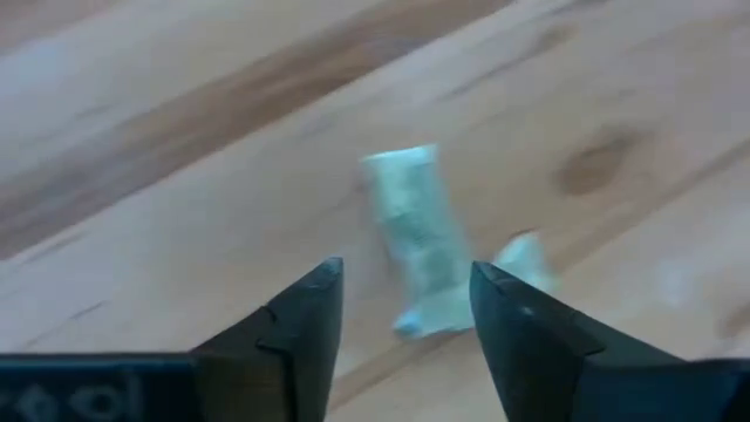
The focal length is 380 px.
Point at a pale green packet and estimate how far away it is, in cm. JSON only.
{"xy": [425, 239], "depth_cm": 13.5}
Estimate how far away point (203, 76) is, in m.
0.109
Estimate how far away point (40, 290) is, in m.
0.111
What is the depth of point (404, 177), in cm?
12.9
